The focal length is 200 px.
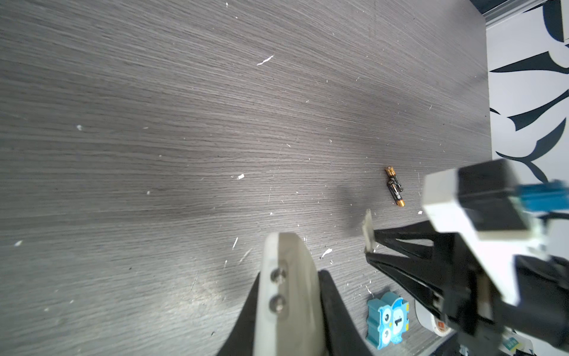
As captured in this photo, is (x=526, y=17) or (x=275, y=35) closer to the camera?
(x=275, y=35)

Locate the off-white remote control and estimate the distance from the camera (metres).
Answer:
(286, 277), 0.065 metres

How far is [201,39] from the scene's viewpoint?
17.6 centimetres

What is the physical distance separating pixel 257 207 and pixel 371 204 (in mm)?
171

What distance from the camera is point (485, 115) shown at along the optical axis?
21.05 inches

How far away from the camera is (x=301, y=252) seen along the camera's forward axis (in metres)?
0.07

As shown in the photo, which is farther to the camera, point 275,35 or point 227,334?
point 275,35

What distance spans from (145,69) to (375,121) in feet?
0.91

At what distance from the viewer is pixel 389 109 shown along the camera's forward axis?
1.031 ft

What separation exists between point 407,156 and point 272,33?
27.3cm

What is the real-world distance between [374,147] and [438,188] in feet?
0.54

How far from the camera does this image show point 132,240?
0.15 meters

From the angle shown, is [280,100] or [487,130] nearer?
[280,100]

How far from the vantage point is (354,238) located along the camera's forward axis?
262 mm

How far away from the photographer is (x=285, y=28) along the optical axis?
22.2 cm

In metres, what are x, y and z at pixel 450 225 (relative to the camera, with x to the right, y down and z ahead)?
(0.106, 0.035, 0.133)

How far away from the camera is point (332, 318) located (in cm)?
6.5

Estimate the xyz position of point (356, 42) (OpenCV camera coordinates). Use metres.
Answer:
(0.091, -0.168, 0.281)
